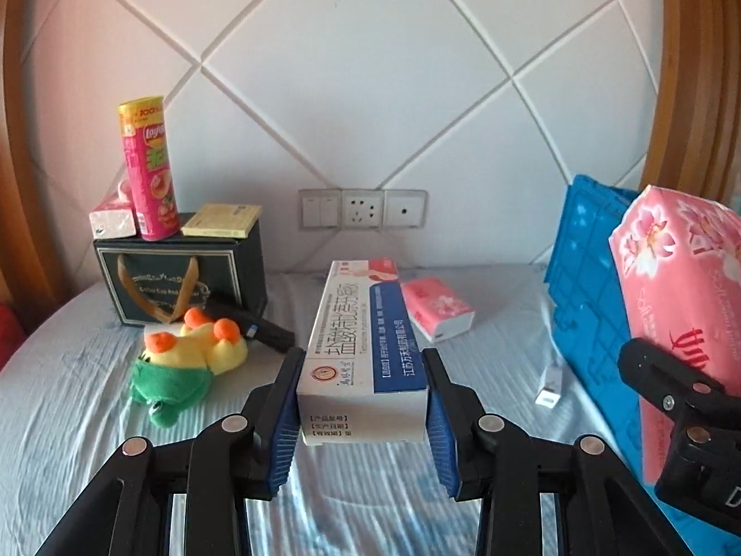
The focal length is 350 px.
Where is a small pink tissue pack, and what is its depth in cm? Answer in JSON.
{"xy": [438, 313], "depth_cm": 53.0}
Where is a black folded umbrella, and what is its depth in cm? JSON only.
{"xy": [253, 325], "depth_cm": 47.6}
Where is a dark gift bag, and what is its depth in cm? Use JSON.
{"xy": [180, 276], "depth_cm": 45.8}
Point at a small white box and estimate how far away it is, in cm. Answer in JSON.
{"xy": [549, 380], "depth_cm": 43.5}
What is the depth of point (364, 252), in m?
0.704
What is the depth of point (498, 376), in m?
0.479
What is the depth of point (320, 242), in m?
0.680
